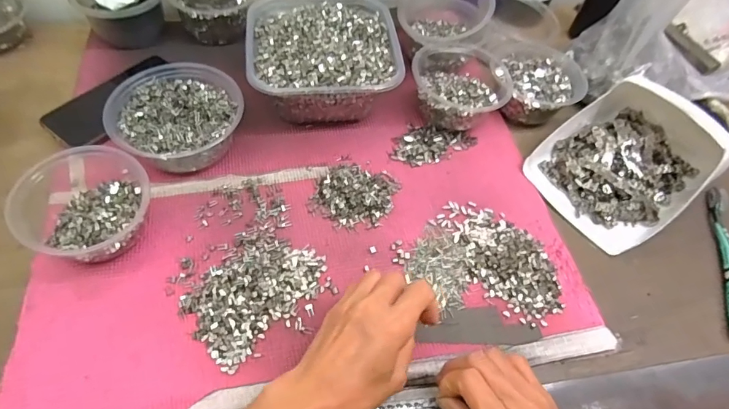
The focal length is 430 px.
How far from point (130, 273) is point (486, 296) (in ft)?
1.109

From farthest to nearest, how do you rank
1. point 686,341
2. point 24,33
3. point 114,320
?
point 24,33 → point 686,341 → point 114,320

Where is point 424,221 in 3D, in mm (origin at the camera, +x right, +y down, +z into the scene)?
(64, 18, 462)

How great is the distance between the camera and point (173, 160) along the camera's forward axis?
43.4 centimetres

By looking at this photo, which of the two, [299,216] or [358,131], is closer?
[299,216]

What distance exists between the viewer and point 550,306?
16.44 inches

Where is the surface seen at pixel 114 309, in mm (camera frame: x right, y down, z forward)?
(-224, 94, 380)

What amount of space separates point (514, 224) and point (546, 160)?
0.329 feet

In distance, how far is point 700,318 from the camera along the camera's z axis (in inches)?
17.42

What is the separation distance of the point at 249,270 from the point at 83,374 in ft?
0.506

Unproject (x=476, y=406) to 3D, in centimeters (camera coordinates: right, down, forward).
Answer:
(7.6, 13.8, 29.8)

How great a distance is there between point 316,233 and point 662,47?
0.524 meters

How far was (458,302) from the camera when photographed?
1.365 feet

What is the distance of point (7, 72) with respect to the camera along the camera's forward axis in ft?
1.774

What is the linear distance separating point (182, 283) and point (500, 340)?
30.0 cm

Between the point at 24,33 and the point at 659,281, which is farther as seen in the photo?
the point at 24,33

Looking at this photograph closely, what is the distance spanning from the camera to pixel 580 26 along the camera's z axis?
2.190 feet

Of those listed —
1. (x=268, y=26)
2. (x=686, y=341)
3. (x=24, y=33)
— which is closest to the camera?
(x=686, y=341)

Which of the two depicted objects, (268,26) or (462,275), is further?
(268,26)

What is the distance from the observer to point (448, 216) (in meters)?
0.467

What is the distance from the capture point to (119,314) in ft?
1.240

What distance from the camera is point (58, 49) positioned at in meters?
0.573

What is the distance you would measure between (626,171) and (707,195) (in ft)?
0.401
